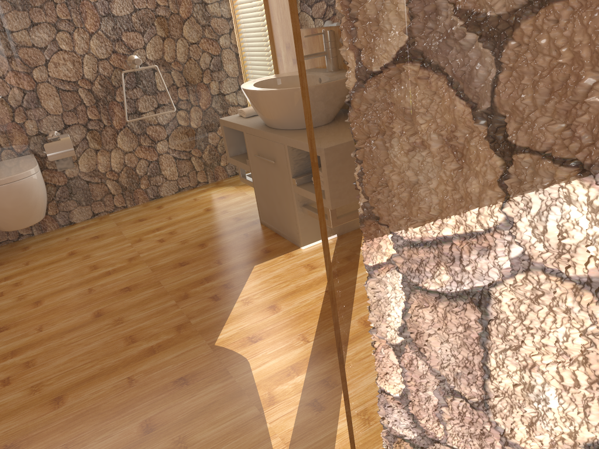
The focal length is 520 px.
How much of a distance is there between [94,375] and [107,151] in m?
1.88

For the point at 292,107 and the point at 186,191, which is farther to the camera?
the point at 186,191

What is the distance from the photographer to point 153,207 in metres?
3.49

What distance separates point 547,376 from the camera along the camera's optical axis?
398mm

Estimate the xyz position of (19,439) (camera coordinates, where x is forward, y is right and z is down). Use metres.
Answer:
(1.61, -0.87, 0.67)

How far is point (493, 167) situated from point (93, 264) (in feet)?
8.85

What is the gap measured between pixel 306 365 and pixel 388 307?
1239mm

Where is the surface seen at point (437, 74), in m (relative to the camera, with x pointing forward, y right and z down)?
(0.40, 0.11, -0.11)

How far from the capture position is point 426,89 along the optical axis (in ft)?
1.36

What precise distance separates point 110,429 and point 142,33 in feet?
8.28

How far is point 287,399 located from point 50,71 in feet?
8.26

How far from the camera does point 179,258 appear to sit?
8.81 feet

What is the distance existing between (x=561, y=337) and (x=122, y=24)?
3.37 meters

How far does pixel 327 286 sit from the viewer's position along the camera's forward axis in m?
2.21

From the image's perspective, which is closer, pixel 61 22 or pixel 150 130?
pixel 61 22

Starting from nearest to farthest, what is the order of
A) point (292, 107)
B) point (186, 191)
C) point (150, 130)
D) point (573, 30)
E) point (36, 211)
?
point (573, 30), point (292, 107), point (36, 211), point (150, 130), point (186, 191)

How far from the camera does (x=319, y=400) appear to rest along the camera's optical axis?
1.58 m

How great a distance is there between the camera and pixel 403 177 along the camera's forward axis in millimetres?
475

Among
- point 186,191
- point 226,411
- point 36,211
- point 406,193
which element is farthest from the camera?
point 186,191

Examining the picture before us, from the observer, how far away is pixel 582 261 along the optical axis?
13.3 inches

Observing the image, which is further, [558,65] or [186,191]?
[186,191]

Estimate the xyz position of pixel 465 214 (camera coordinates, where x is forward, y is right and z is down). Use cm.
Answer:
(42, 13, -1)

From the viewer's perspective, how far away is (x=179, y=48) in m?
3.41
